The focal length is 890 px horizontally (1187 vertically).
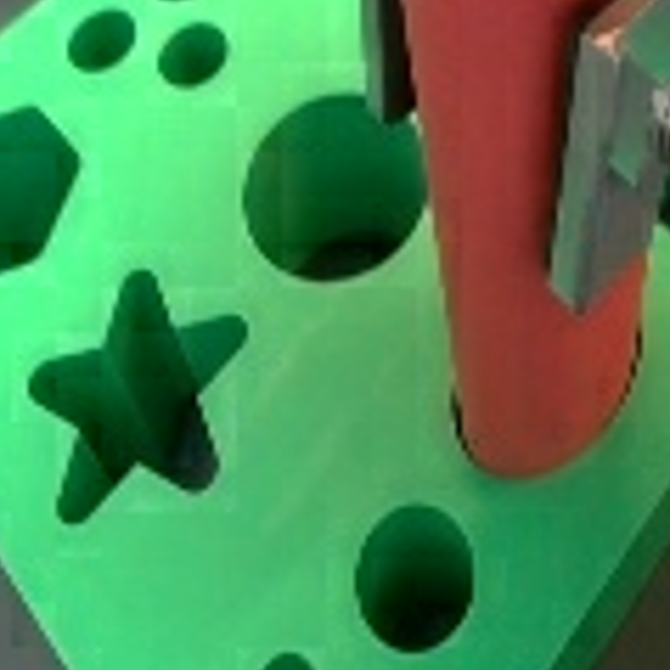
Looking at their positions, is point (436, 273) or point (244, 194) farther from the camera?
point (244, 194)

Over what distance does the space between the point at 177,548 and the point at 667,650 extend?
130 millimetres

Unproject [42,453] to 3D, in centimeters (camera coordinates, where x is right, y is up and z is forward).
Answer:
(-7.2, -2.2, 22.9)

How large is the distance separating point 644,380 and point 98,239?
15.1cm

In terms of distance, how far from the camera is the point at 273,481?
215 mm

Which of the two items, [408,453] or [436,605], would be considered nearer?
[408,453]

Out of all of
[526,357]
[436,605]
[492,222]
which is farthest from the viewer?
[436,605]

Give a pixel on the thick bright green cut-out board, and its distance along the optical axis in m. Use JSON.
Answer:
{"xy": [76, 571], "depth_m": 0.214}

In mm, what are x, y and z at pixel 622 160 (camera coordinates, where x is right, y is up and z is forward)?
(41, 19, 122)

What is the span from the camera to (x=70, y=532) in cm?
21.8

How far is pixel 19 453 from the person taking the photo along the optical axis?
23.0cm

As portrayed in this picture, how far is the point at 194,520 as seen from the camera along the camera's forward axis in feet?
0.704

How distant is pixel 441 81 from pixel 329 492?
0.327 ft

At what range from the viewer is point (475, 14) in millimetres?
118

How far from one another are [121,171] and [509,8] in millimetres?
172

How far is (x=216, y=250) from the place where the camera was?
0.812ft

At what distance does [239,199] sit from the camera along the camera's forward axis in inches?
10.02

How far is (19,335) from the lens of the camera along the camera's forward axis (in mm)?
246
